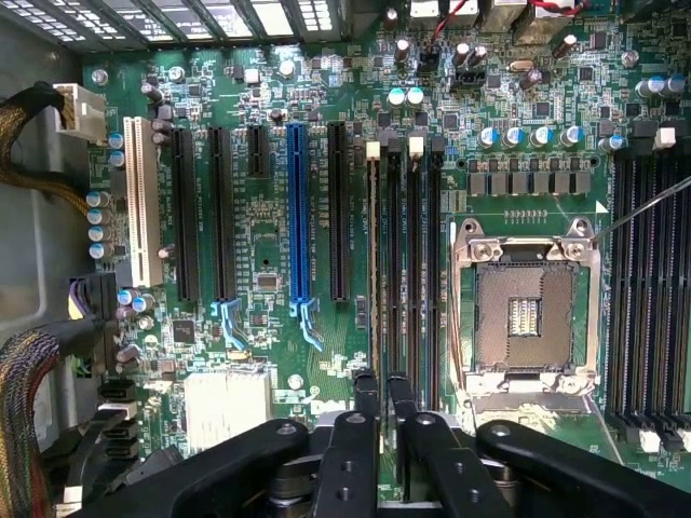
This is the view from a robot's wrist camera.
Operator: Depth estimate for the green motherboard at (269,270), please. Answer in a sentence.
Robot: It's about 22.8 cm away.
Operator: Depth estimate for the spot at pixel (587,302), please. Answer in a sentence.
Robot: It's about 21.9 cm away.
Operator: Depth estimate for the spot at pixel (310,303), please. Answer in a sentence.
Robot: It's about 21.8 cm away.
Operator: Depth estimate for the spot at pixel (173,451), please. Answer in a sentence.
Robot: It's about 19.3 cm away.
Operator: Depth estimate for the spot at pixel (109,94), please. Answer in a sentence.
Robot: It's about 22.3 cm away.
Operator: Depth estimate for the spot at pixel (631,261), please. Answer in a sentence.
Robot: It's about 21.5 cm away.
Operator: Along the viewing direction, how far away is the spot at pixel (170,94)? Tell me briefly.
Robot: About 22.2 cm.
